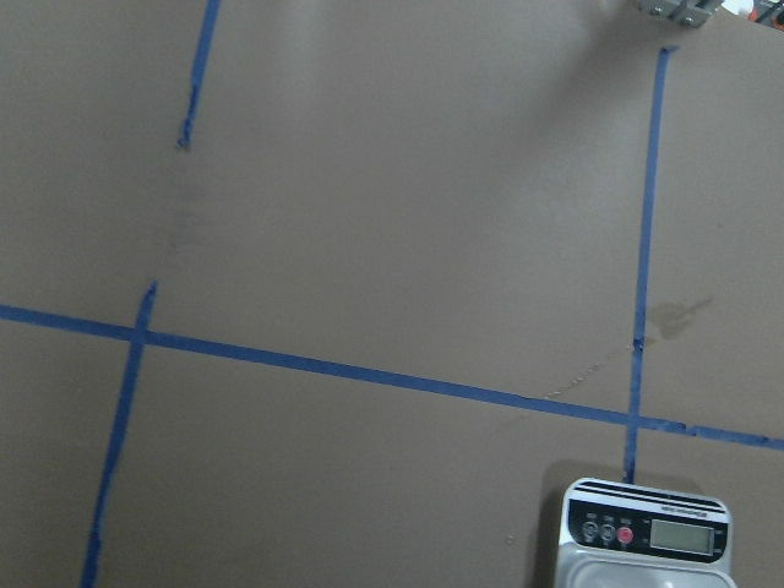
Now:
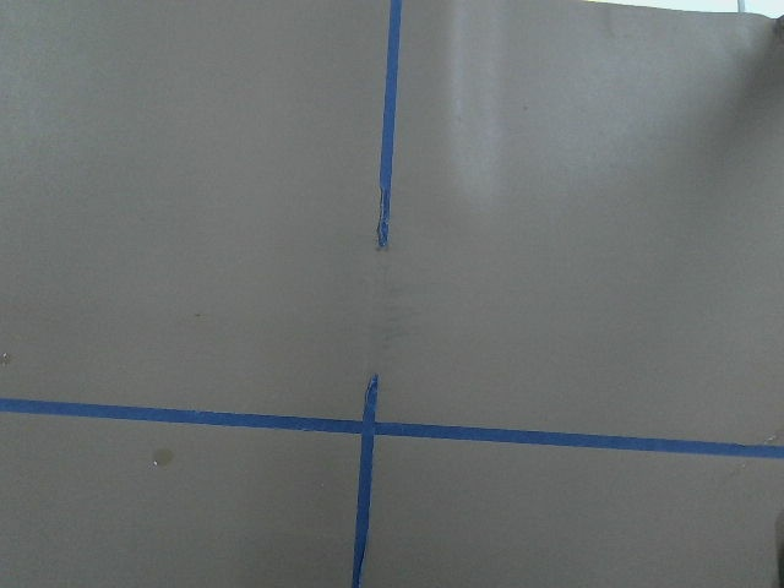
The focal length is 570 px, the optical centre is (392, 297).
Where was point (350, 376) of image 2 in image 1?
[126, 280]
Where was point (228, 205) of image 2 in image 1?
[13, 76]
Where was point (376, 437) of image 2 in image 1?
[145, 347]
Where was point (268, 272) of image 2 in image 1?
[49, 156]
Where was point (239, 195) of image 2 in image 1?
[27, 67]
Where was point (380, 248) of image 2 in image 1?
[181, 147]
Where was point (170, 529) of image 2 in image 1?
out of view
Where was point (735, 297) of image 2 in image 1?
[543, 251]
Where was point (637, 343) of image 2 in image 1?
[438, 284]
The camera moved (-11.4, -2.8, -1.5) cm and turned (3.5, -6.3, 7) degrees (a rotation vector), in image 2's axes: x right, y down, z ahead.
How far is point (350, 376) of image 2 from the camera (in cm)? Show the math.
In image 1: (126, 280)
Lens distortion: small
With the camera's turn undone = (126, 280) rotated by (-3.5, 6.3, -7) degrees = (200, 342)
Shift in x = 200 − 350 = -150 px
Pixels from centre = 200 − 392 = -192 px
Depth = (focal length × move right − pixels from centre × move ahead) / shift = (570 × (-11.4) − (-192) × (-1.5)) / (-150) = (-6498 − 288) / (-150) = -6786 / (-150) = 45.2 cm
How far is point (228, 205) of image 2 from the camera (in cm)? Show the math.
In image 1: (13, 76)
Lens distortion: small
With the camera's turn undone = (13, 76) rotated by (-3.5, 6.3, -7) degrees = (84, 168)
Shift in x = 84 − 228 = -144 px
Pixels from centre = 84 − 392 = -308 px
Depth = (focal length × move right − pixels from centre × move ahead) / shift = (570 × (-11.4) − (-308) × (-1.5)) / (-144) = (-6498 − 462) / (-144) = -6960 / (-144) = 48.3 cm
